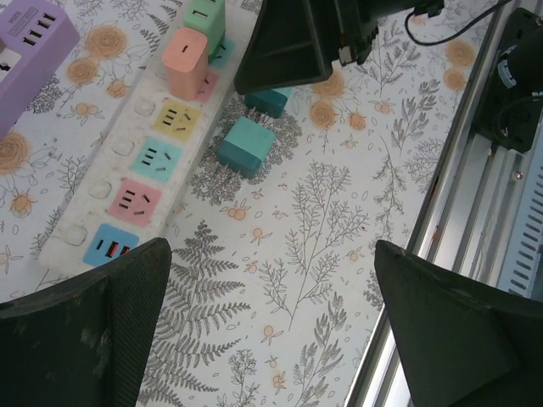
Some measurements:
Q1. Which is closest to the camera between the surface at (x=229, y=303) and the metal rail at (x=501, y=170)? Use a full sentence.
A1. Of the surface at (x=229, y=303) and the metal rail at (x=501, y=170), the shallower in depth is the surface at (x=229, y=303).

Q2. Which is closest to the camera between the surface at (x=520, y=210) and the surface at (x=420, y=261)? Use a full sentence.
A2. Of the surface at (x=520, y=210) and the surface at (x=420, y=261), the shallower in depth is the surface at (x=420, y=261).

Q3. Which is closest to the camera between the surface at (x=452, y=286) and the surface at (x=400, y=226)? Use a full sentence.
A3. Of the surface at (x=452, y=286) and the surface at (x=400, y=226), the shallower in depth is the surface at (x=452, y=286).

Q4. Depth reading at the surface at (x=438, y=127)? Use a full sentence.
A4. The surface at (x=438, y=127) lies at roughly 37.4 centimeters from the camera.

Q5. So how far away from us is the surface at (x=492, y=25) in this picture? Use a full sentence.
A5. From the viewpoint of this photo, the surface at (x=492, y=25) is 42.5 centimeters away.

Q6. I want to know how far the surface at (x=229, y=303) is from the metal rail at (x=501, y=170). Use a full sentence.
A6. A string stretched from the surface at (x=229, y=303) to the metal rail at (x=501, y=170) would measure 33.2 centimeters.

